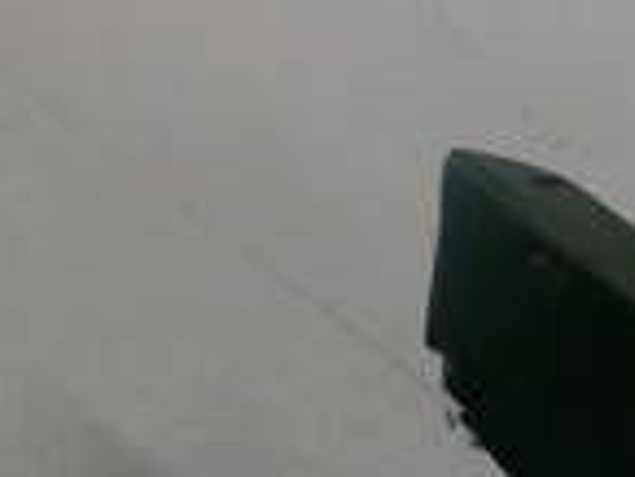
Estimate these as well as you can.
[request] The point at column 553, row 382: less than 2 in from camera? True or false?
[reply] false
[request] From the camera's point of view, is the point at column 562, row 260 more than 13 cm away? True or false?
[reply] false
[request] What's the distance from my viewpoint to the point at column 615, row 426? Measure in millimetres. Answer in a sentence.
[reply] In this image, the depth of the point at column 615, row 426 is roughly 79 mm.
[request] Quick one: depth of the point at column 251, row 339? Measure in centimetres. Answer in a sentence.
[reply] The point at column 251, row 339 has a depth from the camera of 16.5 cm.
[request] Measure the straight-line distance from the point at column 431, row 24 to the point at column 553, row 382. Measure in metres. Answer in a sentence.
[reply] The 3D distance between the point at column 431, row 24 and the point at column 553, row 382 comes to 0.154 m.
